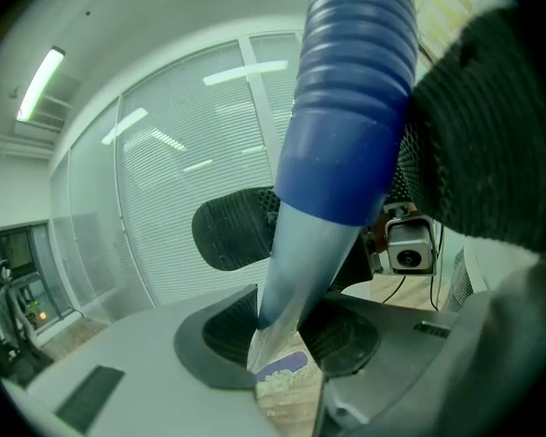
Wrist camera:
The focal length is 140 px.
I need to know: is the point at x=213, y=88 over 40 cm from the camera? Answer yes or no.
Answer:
yes
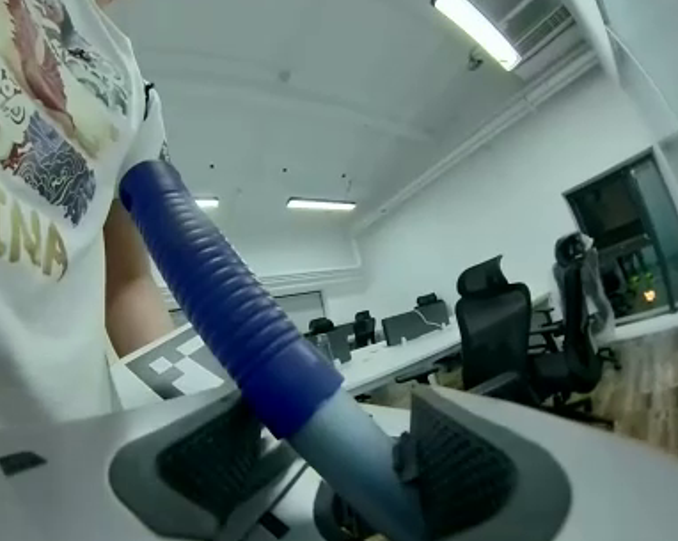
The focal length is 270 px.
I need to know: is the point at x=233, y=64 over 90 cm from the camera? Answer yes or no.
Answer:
yes
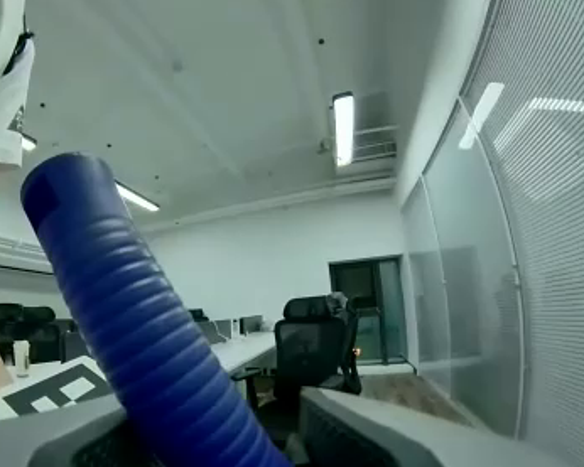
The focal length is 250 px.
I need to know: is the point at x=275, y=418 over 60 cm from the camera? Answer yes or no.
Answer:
yes
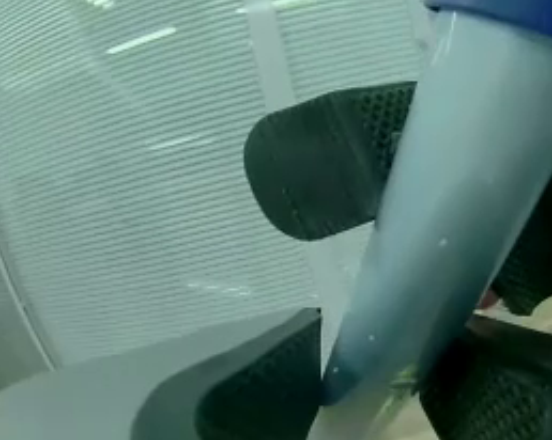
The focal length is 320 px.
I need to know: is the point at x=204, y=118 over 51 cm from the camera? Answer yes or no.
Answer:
yes
